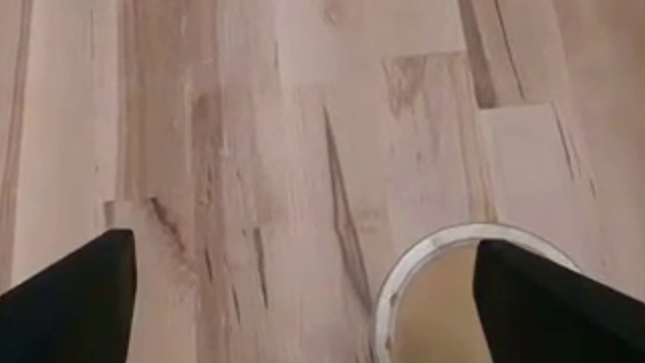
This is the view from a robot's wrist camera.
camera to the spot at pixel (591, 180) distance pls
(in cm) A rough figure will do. 30cm
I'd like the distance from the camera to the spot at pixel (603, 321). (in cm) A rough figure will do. 8cm
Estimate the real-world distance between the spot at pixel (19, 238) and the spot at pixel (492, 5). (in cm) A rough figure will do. 25cm
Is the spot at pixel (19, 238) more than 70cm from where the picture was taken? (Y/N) N
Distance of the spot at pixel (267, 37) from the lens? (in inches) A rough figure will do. 13in
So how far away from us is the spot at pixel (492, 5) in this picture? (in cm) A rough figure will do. 33cm
